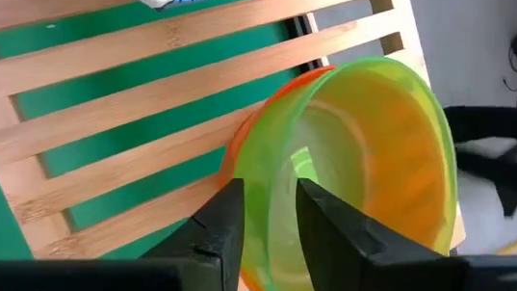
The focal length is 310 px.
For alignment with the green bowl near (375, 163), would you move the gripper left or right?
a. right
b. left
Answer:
a
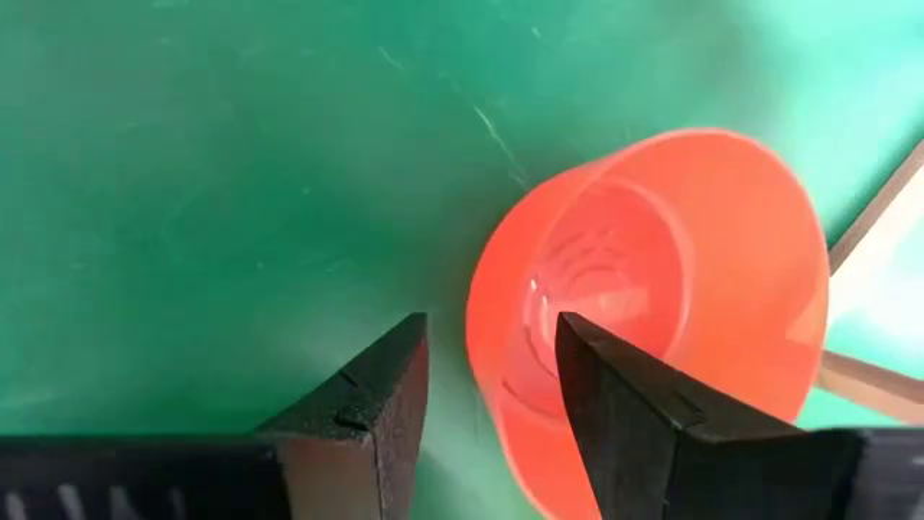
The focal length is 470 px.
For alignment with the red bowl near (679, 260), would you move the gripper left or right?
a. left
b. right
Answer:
b
